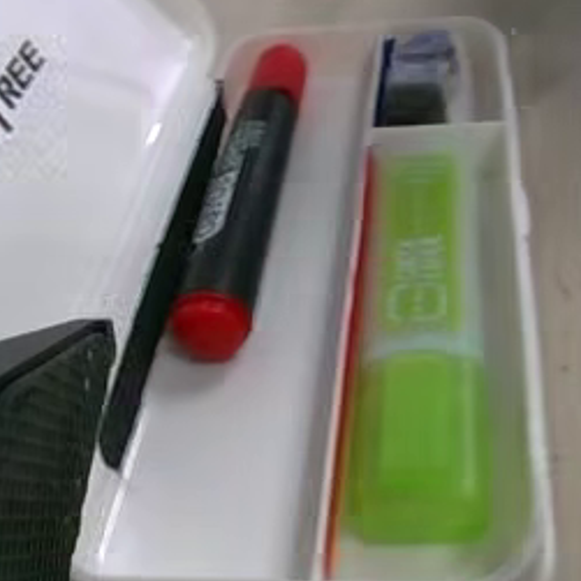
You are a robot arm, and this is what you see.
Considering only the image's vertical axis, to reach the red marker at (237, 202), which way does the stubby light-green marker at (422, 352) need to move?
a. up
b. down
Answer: a.
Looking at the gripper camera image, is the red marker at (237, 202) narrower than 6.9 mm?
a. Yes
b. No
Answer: b.
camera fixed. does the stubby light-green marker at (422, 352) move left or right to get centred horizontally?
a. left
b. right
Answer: a.
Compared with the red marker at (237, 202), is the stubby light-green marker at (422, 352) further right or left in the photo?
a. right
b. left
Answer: a.
